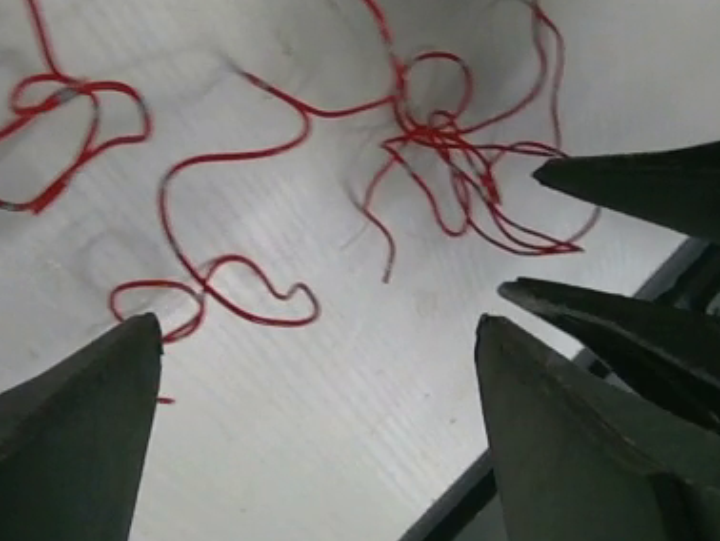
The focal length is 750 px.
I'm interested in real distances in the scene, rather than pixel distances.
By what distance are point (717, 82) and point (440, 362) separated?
17.7cm

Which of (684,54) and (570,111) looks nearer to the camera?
(570,111)

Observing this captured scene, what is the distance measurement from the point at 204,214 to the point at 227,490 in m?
0.106

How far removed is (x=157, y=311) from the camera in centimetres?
19.7

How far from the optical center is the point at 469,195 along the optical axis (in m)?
0.259

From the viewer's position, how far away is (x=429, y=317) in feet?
0.909

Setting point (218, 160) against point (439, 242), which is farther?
point (439, 242)

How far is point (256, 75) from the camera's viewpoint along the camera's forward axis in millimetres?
182

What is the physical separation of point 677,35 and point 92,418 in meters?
0.276

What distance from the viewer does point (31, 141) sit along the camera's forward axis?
0.507ft

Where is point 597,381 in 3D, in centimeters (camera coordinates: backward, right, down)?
(-10.7, 3.3, 1.6)

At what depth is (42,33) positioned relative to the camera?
0.478 ft

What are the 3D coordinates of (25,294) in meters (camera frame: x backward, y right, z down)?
(-0.170, -0.078, 0.006)

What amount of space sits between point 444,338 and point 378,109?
0.109 metres

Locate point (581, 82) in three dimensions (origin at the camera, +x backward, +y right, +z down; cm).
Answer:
(-26.9, 8.0, -6.7)

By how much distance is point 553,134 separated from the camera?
0.895 ft

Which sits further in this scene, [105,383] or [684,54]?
[684,54]

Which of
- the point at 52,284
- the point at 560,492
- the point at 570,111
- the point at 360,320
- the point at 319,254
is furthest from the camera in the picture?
the point at 570,111

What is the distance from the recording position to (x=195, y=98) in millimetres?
174

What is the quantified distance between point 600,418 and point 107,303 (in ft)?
0.433

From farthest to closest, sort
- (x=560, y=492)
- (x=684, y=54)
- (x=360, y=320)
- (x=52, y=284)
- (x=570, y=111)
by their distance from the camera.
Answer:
(x=684, y=54)
(x=570, y=111)
(x=360, y=320)
(x=52, y=284)
(x=560, y=492)

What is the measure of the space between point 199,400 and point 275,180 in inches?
2.80

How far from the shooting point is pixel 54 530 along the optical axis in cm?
8.8
